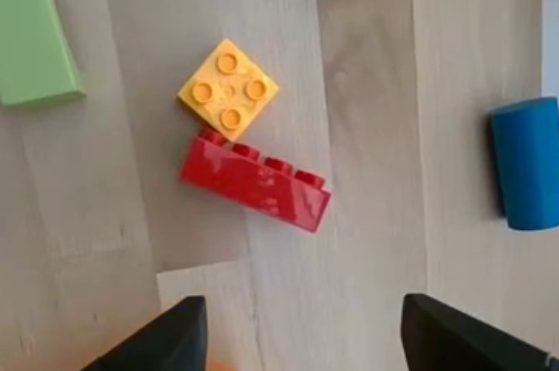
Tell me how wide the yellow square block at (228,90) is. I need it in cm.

3.1

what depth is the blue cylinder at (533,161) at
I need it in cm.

24.1

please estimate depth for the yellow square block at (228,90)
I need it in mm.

215

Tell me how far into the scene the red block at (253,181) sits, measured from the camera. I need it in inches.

8.4

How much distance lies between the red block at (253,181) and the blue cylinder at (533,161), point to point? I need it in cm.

13.8

